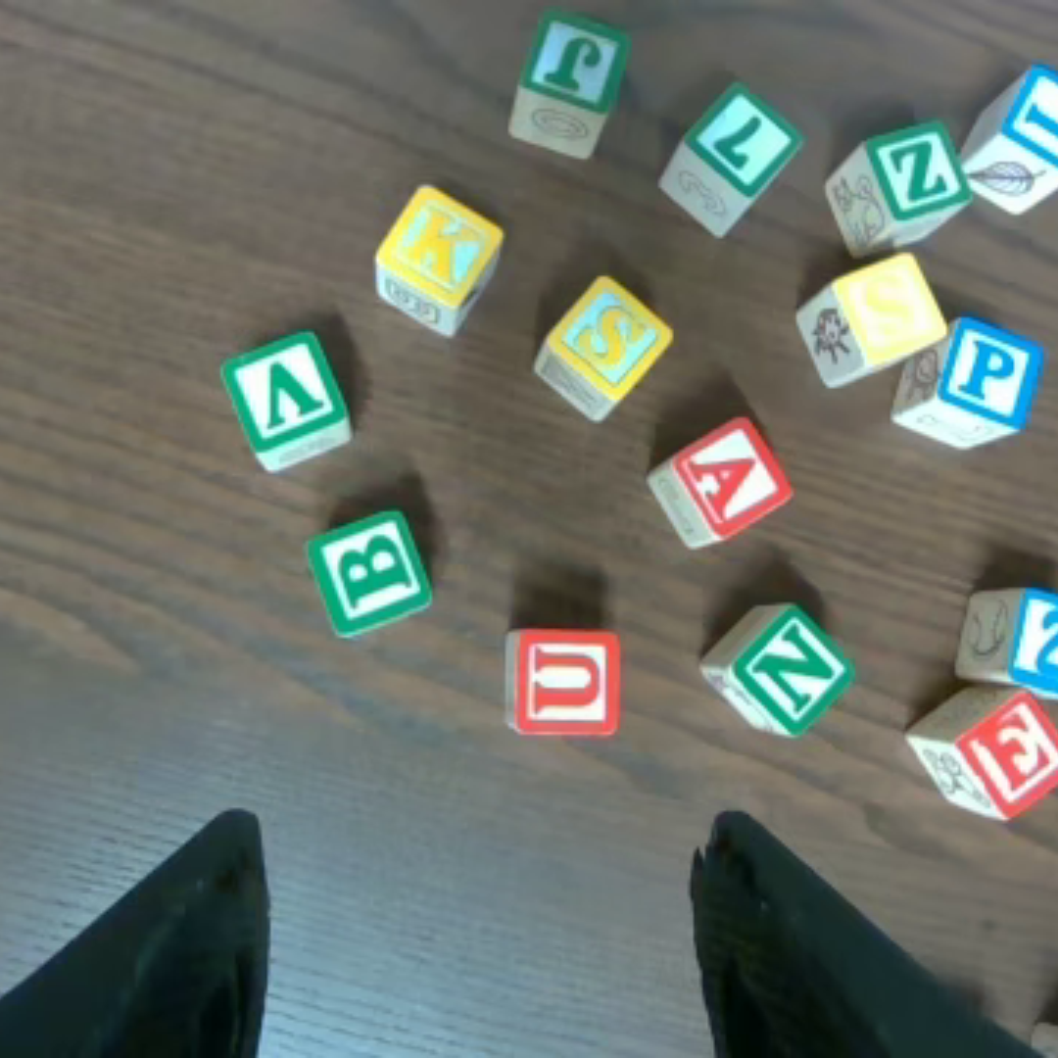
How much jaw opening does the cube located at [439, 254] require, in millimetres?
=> 33 millimetres
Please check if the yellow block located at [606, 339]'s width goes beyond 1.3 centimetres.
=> Yep
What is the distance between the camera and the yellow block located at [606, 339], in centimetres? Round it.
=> 29 centimetres
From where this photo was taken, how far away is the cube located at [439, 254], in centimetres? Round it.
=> 29 centimetres
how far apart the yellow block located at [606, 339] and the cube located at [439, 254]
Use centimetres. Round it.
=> 6 centimetres
